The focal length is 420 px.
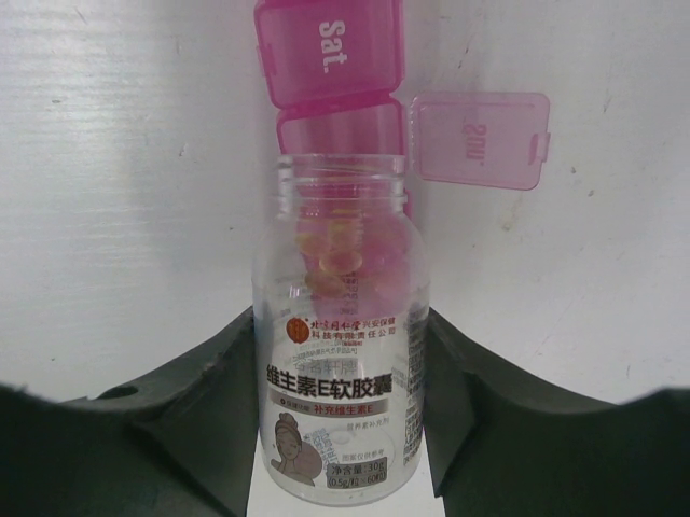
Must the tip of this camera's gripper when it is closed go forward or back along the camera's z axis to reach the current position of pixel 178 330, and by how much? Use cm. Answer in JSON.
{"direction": "forward", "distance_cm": 3.1}

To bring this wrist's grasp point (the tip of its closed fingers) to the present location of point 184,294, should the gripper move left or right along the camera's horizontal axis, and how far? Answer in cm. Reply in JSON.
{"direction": "left", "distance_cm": 6.5}

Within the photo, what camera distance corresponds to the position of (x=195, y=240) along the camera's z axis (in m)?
0.160

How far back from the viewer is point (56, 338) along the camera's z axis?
17.1cm

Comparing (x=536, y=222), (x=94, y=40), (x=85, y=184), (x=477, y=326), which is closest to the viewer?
(x=94, y=40)

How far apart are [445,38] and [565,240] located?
0.109 meters

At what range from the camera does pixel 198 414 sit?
0.076m

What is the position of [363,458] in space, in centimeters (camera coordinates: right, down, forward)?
(0.4, 5.1, 10.9)

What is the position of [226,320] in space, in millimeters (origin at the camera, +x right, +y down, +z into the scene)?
(-52, 26, 182)

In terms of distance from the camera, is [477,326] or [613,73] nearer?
[613,73]

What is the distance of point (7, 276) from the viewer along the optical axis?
15.3 centimetres

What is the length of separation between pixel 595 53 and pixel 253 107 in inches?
4.85

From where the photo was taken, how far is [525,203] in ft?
0.583

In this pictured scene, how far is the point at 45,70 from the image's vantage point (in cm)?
12.2

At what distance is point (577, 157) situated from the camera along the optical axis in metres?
0.171

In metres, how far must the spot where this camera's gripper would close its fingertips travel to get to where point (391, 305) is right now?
0.047

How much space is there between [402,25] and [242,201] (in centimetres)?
8.0

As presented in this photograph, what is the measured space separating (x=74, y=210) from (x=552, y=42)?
17.7 cm

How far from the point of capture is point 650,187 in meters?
0.186

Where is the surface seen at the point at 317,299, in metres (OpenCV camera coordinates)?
(-0.007, 0.009, 0.101)

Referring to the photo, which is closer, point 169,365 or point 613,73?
point 169,365

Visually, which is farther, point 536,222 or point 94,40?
point 536,222

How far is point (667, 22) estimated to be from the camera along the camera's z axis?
148 mm

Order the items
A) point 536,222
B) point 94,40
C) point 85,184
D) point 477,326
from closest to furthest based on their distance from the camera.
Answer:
point 94,40 < point 85,184 < point 536,222 < point 477,326

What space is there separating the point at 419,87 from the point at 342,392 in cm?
10.5

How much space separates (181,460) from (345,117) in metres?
0.096

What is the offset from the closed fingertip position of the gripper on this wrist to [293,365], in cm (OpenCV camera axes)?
(-1.2, 0.8, -4.5)
